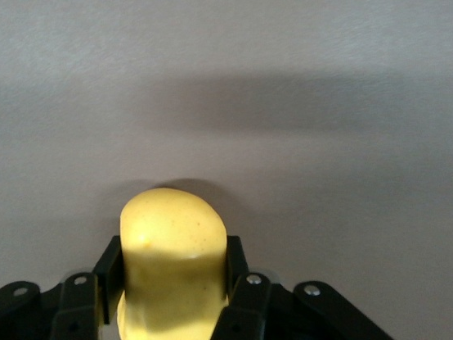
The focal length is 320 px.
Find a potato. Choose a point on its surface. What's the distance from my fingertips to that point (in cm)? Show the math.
Where the fingertips would meet: at (176, 266), depth: about 16.4 cm
Potato: at (171, 251), depth: about 12.9 cm
Ahead = object depth - fingertip depth = 12.9 - 16.4 = -3.5 cm
Right of the fingertips: about 0.0 cm
Down from the fingertips: about -2.0 cm
Total distance = sqrt(ahead^2 + right^2 + down^2) = sqrt((-3.5)^2 + 0.0^2 + (-2.0)^2) = 4.0 cm
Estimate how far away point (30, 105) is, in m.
0.155
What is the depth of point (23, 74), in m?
0.153
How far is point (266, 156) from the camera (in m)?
0.157
